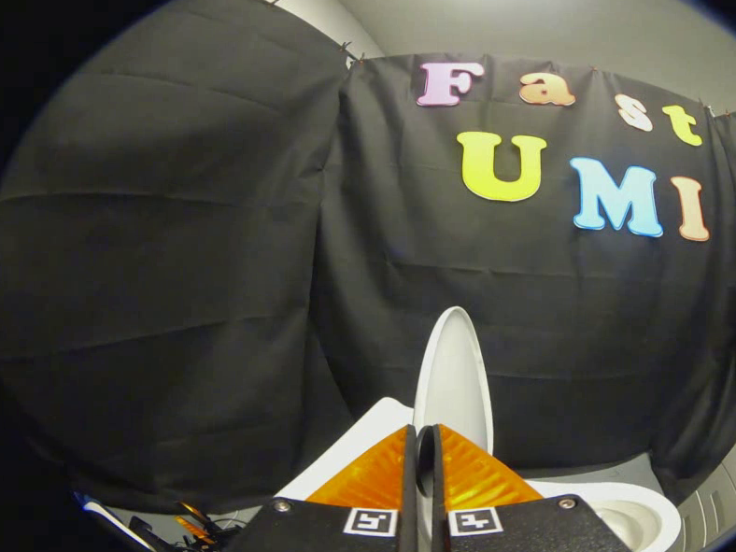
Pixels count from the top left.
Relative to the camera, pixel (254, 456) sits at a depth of 28in.
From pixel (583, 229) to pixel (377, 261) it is 29in.
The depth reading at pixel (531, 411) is 33in.
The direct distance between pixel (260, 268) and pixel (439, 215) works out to 24in.
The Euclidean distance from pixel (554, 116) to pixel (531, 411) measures 53in.
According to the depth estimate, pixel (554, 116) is 36in from the camera.
